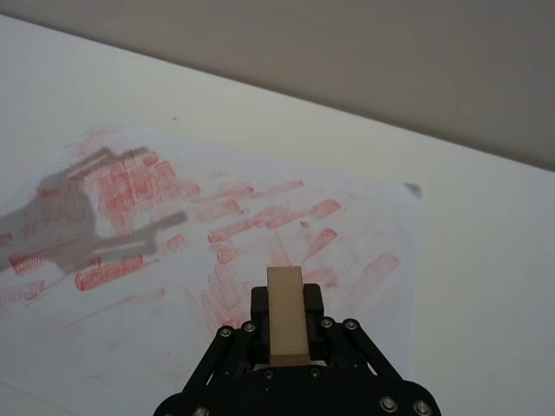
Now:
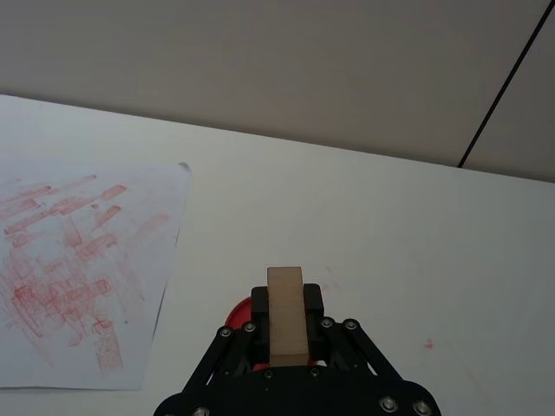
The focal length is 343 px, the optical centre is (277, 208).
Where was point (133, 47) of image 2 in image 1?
[370, 25]
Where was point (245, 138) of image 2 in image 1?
[491, 159]
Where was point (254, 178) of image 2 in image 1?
[514, 223]
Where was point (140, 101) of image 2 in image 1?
[352, 93]
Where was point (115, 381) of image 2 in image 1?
out of view
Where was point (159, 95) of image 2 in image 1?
[381, 89]
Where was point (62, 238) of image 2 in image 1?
[269, 262]
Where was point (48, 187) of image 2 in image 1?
[251, 189]
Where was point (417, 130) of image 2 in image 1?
out of view
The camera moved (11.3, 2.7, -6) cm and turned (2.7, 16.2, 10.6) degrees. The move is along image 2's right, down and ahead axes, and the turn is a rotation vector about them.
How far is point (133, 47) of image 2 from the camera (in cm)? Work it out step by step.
Same point in image 1: (370, 25)
Lens distortion: small
Corrected for the turn = (370, 25) rotated by (-2.7, -16.2, -10.6) degrees = (238, 44)
Disparity in x = 238 - 133 = 105 px
Pixels from centre = 238 - 277 = -39 px
Depth = (focal length * move right - pixels from centre * move ahead) / disparity = (343 * 11.3 - (-39) * (-6)) / 105 = (3875.9 - 234) / 105 = 3641.9 / 105 = 34.7 cm
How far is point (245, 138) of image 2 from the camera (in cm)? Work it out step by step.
Same point in image 1: (491, 159)
Lens distortion: small
Corrected for the turn = (491, 159) rotated by (-2.7, -16.2, -10.6) degrees = (364, 155)
Disparity in x = 364 - 245 = 119 px
Pixels from centre = 364 - 277 = 87 px
Depth = (focal length * move right - pixels from centre * move ahead) / disparity = (343 * 11.3 - 87 * (-6)) / 119 = (3875.9 - (-522)) / 119 = 4397.9 / 119 = 37.0 cm
